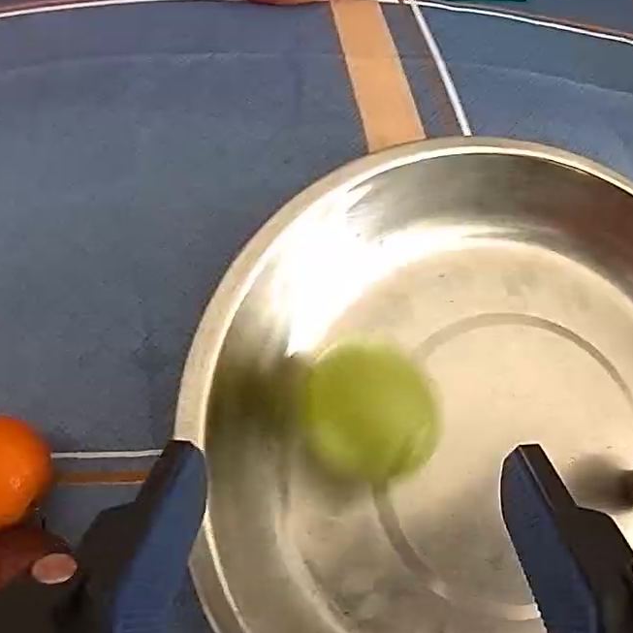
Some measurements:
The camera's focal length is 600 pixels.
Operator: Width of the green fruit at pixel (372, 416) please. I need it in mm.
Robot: 39
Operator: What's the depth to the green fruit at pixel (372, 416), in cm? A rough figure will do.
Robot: 16
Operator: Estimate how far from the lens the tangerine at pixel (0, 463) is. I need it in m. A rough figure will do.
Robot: 0.14
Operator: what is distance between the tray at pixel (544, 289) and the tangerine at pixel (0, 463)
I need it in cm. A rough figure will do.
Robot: 20
